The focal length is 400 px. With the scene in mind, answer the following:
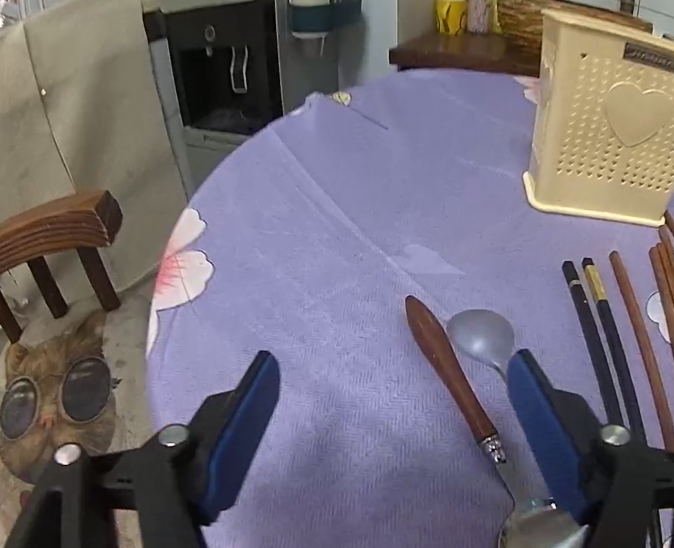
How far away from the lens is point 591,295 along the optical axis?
0.216 metres

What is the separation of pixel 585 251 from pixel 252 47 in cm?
71.0

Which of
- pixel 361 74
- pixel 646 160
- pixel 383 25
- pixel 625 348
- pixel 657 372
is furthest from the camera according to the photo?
pixel 361 74

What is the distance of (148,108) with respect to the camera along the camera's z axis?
2.701 feet

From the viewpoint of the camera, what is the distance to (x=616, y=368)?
174 millimetres

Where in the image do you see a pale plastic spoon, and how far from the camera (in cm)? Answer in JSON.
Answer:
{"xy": [480, 340], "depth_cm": 20.3}

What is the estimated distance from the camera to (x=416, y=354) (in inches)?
7.96

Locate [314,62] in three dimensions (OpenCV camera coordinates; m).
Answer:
(-0.064, -0.474, 0.809)

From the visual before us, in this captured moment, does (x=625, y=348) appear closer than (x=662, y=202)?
Yes

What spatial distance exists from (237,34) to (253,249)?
2.037 feet

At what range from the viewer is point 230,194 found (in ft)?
1.101

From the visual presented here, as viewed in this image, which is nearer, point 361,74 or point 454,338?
point 454,338

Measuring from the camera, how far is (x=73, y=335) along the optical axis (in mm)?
368

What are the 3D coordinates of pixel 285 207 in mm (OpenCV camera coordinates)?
(-41, -52, 312)

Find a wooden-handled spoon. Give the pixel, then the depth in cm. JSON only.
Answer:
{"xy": [480, 414], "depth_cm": 16.6}

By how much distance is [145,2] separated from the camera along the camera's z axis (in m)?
0.683

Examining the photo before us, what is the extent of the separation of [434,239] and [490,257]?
0.137ft

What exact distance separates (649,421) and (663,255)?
0.147m

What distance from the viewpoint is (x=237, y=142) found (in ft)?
2.810
